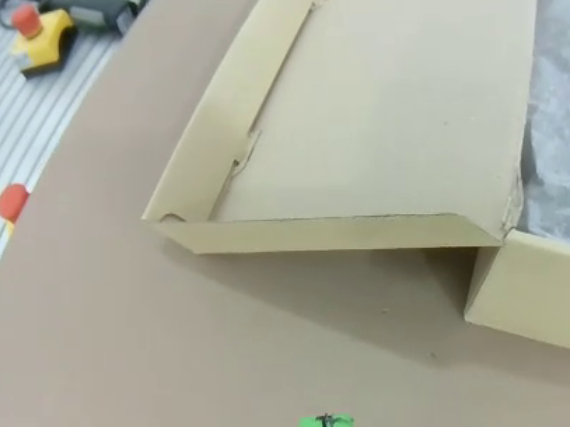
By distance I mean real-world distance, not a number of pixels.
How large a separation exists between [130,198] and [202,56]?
144 mm

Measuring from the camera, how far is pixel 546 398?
25.0 centimetres

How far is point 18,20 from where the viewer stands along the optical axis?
61.4 cm

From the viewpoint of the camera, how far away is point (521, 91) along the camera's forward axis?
206 mm

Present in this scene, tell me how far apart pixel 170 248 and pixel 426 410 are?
199 mm

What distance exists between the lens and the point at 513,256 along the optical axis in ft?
0.611

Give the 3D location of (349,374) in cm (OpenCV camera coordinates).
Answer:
(3.7, 9.3, 28.1)

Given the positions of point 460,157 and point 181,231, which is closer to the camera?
point 460,157

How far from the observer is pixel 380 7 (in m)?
0.344

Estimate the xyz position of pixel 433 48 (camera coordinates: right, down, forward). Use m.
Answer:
(0.083, -0.096, 0.272)

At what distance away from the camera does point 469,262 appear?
29.8cm

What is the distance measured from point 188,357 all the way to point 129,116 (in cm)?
21.5

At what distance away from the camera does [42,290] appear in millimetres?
352

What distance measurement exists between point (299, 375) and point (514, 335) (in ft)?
0.429

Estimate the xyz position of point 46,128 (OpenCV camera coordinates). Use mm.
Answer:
(-318, -120, 625)

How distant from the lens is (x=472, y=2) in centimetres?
26.8

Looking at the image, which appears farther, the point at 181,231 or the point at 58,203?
the point at 58,203

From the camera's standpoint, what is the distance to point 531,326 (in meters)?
0.247

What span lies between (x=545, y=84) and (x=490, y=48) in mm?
67

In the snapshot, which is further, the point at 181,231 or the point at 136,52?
the point at 136,52

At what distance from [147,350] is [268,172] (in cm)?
14.0

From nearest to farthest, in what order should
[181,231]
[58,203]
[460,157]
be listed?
[460,157] → [181,231] → [58,203]

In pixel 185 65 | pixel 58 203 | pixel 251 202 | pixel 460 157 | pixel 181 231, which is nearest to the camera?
pixel 460 157
